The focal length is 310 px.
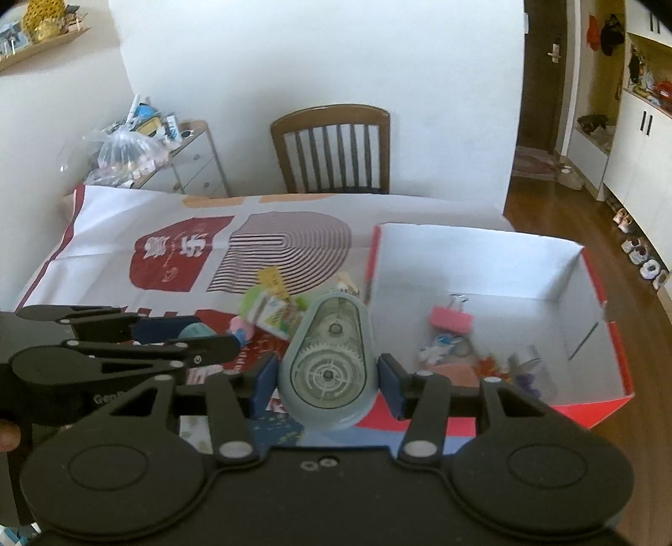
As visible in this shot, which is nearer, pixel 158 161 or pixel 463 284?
pixel 463 284

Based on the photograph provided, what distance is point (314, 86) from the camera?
0.997 m

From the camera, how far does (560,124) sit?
195.1 centimetres

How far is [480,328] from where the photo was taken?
36.6 cm

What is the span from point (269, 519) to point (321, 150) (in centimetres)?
127.2

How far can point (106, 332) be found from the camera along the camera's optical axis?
16.2cm

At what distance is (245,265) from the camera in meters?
0.502

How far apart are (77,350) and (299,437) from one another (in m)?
0.254

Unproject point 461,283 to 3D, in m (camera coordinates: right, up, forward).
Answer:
(0.178, 0.006, 0.395)

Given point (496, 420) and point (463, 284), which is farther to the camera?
point (463, 284)

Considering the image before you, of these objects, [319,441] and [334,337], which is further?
[319,441]

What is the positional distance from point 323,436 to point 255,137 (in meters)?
1.215

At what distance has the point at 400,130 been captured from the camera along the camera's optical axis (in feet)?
3.541

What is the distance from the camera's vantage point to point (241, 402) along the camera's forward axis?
92 millimetres

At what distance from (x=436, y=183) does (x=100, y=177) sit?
1.275 meters

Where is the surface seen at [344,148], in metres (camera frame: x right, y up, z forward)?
(0.057, 0.553, 1.160)

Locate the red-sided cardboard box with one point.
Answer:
[588, 413]

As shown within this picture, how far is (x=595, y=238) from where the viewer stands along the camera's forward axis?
1485mm

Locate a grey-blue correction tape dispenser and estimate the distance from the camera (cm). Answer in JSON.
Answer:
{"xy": [327, 361], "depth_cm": 13.4}
